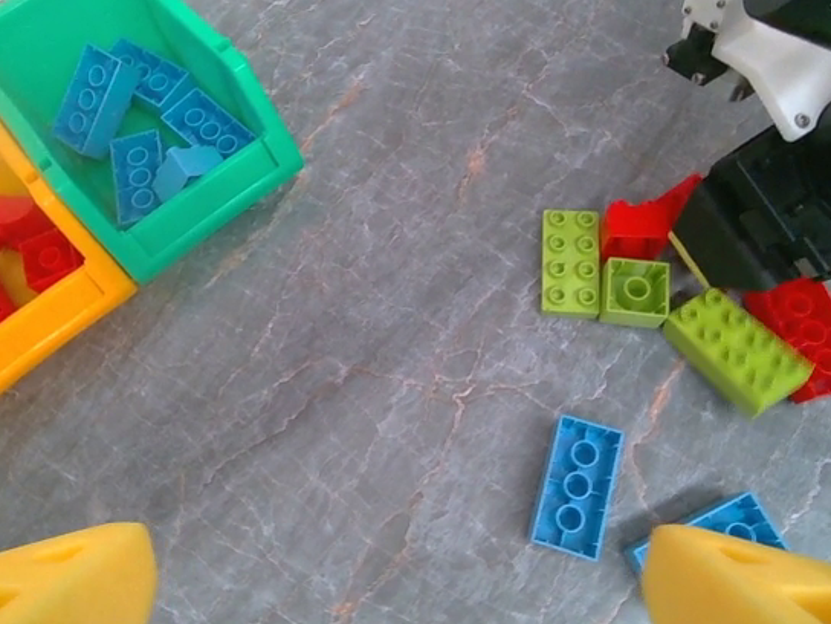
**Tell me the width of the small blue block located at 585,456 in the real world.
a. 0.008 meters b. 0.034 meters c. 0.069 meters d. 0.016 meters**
b.

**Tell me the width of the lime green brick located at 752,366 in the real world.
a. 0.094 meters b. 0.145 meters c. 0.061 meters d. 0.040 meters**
d.

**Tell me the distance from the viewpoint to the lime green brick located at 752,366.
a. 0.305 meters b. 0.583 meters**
a.

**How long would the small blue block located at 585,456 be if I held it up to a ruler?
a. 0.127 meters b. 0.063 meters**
b.

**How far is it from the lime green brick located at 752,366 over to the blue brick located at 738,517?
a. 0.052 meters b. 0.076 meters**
b.

